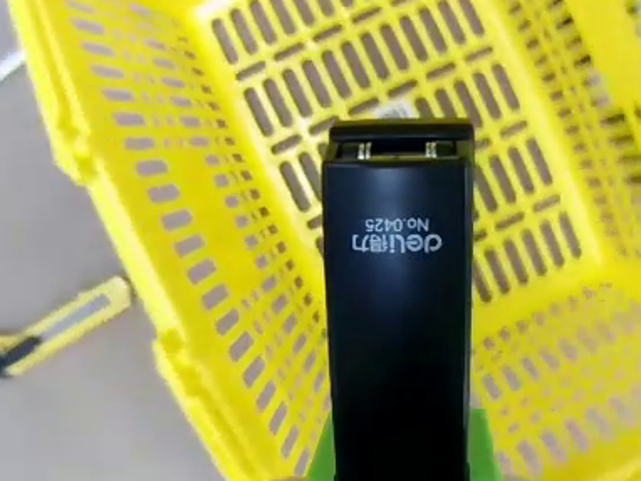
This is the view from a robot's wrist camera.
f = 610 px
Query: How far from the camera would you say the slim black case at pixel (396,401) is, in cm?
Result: It's about 10.6 cm away.
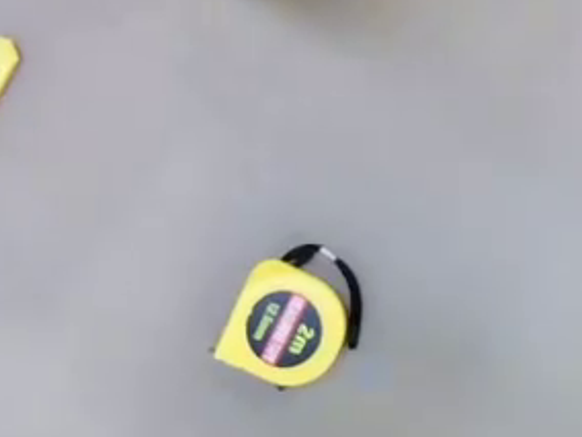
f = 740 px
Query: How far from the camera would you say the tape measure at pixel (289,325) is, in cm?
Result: It's about 37.0 cm away.
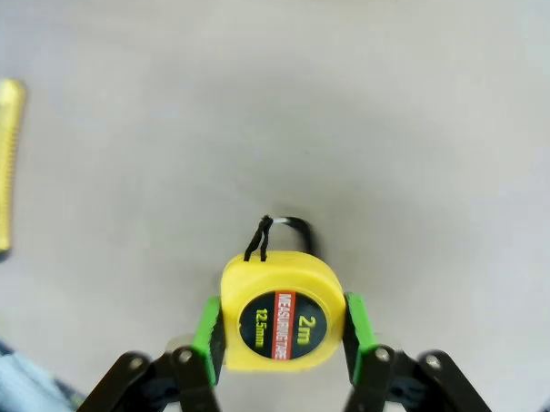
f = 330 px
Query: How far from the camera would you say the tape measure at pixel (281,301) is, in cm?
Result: It's about 12.4 cm away.
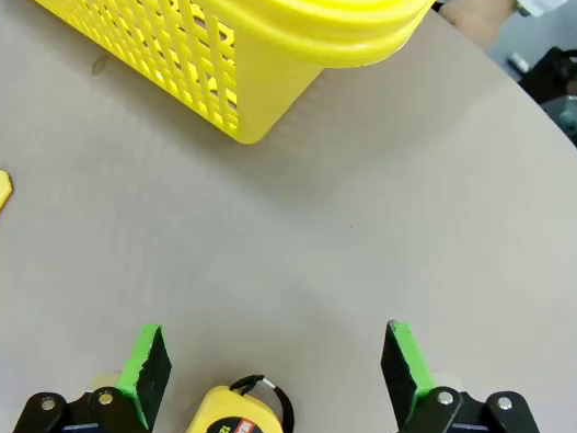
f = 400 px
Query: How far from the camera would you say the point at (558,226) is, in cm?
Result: It's about 30.6 cm away.
